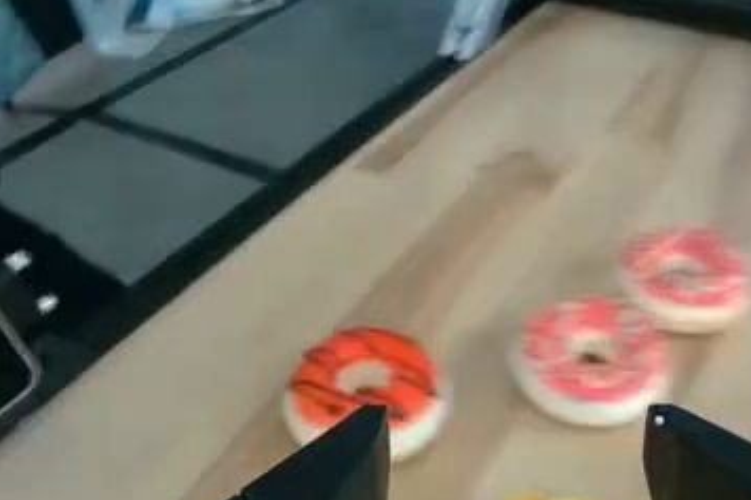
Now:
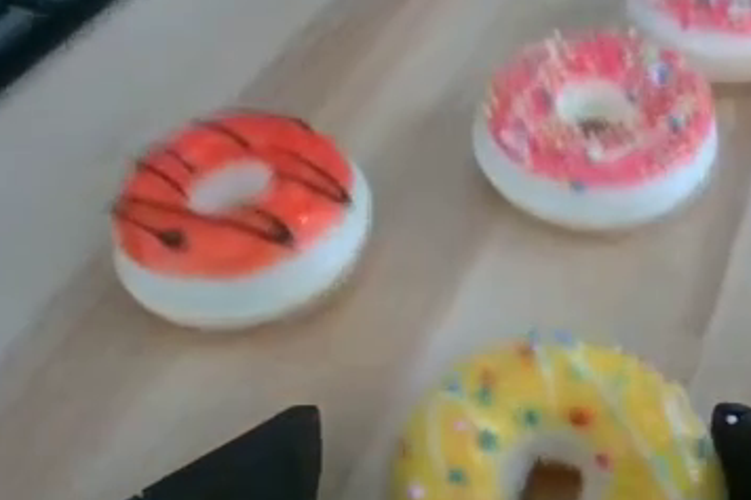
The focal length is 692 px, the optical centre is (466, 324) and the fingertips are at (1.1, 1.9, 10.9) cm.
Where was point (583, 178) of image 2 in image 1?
[582, 392]
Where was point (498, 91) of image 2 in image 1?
[532, 332]
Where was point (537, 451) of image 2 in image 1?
out of view
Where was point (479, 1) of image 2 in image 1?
[518, 253]
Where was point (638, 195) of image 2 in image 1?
[615, 406]
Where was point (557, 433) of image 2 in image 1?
out of view
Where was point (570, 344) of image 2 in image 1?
[566, 498]
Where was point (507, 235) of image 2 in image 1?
[531, 424]
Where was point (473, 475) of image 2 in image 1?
out of view
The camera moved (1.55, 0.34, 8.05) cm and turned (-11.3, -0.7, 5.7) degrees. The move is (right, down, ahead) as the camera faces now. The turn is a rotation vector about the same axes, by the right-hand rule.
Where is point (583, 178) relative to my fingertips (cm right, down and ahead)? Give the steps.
Same point in image 1: (582, 392)
Lens distortion: small
With the camera's turn undone = (582, 392) rotated by (11.3, 0.7, -5.7) degrees = (590, 243)
Parallax in y = 243 - 178 = 65 px
Pixels from centre = 243 - 324 = -81 px
Depth = (focal length * move down - pixels from centre * move ahead) / parallax = (692 * 0.34 - (-81) * 8.05) / 65 = (235.28 - (-652.05)) / 65 = 887.33 / 65 = 13.7 cm
Right of the camera = (x - centre x) * depth / focal length = (583 - 466) * 13.7 / 692 = 2.3 cm
Down from the camera = (y - centre y) * depth / focal length = (178 - 324) * 13.7 / 692 = -2.9 cm
Offset = (right, down, depth) - fingertips = (2.3, -2.9, 13.7) - (1.1, 1.9, 10.9) = (1.2, -4.8, 2.8) cm
Is that point where the fingertips would close? no
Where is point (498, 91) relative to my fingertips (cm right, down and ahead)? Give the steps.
Same point in image 1: (532, 332)
Lens distortion: small
With the camera's turn undone = (532, 332) rotated by (11.3, 0.7, -5.7) degrees = (535, 187)
Parallax in y = 187 - 91 = 96 px
Pixels from centre = 187 - 324 = -137 px
Depth = (focal length * move down - pixels from centre * move ahead) / parallax = (692 * 0.34 - (-137) * 8.05) / 96 = (235.28 - (-1102.85)) / 96 = 1338.13 / 96 = 13.9 cm
Right of the camera = (x - centre x) * depth / focal length = (498 - 466) * 13.9 / 692 = 0.6 cm
Down from the camera = (y - centre y) * depth / focal length = (91 - 324) * 13.9 / 692 = -4.7 cm
Offset = (right, down, depth) - fingertips = (0.6, -4.7, 13.9) - (1.1, 1.9, 10.9) = (-0.5, -6.6, 3.0) cm
Is that point where the fingertips would close? no
